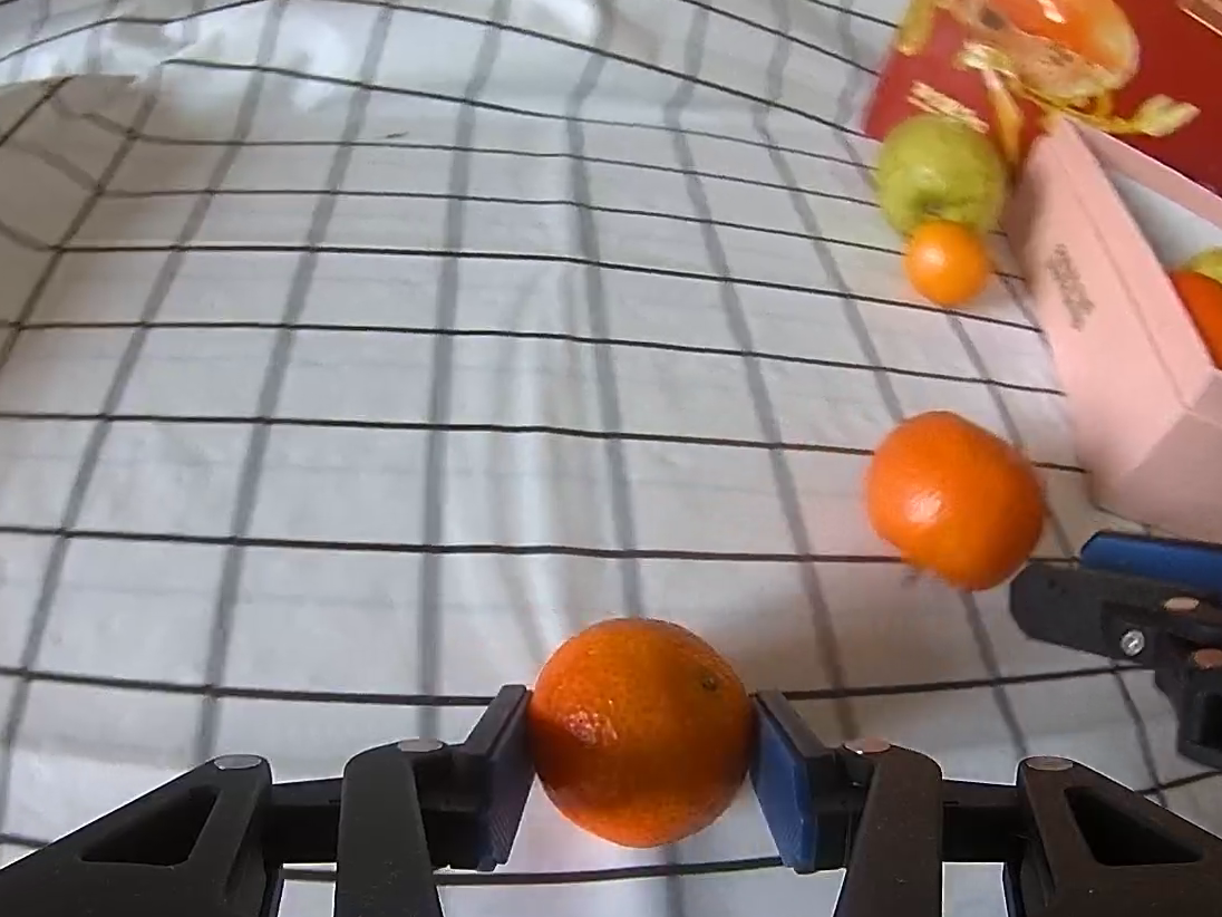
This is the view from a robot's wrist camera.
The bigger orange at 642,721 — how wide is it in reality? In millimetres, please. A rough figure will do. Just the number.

36

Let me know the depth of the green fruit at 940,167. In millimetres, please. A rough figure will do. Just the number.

291

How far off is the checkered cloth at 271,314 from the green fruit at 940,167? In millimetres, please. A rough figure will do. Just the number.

248

